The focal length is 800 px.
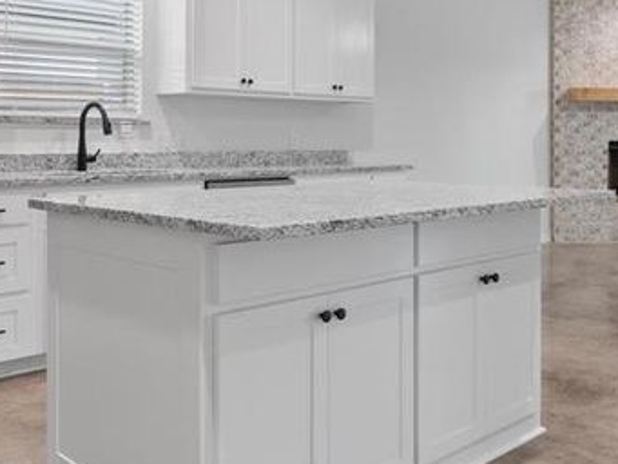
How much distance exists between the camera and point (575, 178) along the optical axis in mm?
8427

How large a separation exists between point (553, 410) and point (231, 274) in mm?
1899

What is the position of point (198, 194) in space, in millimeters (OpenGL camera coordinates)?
(-353, 124, -2625)

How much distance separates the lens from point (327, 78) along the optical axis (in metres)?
5.63

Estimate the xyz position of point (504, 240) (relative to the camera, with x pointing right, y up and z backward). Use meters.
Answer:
(0.68, -0.03, -2.75)

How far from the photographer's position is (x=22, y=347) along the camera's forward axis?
387cm

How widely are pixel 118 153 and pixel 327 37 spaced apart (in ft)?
5.58

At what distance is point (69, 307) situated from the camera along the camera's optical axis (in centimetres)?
237

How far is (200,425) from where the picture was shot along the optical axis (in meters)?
1.92

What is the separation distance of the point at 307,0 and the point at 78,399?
148 inches

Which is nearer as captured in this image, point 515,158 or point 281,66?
point 281,66

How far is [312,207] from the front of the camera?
7.10ft

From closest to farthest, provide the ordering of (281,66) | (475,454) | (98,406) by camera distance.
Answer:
(98,406)
(475,454)
(281,66)

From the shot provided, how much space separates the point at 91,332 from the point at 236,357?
0.54m

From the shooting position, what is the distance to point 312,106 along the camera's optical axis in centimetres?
606

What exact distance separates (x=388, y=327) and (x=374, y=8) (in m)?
4.35

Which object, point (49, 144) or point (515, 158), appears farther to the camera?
point (515, 158)

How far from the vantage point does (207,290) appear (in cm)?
189

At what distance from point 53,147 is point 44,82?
368 millimetres

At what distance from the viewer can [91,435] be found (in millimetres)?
2326

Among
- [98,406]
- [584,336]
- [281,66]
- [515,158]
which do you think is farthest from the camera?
[515,158]

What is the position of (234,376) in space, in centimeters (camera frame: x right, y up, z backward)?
(-17, -34, -195)

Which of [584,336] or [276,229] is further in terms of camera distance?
[584,336]
